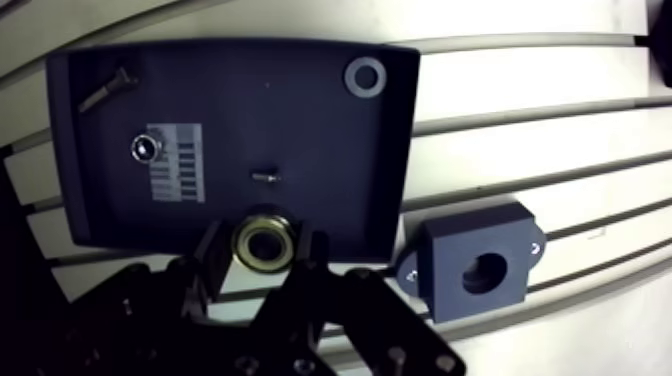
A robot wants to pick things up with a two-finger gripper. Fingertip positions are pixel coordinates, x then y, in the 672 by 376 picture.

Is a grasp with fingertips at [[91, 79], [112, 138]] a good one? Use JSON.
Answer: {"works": false, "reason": "misses"}

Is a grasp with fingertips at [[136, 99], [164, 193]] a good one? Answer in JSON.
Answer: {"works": true}

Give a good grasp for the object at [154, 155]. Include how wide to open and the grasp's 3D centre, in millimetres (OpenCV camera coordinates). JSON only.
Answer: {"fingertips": [[134, 117], [171, 175]], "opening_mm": 43, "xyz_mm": [-108, -31, 212]}

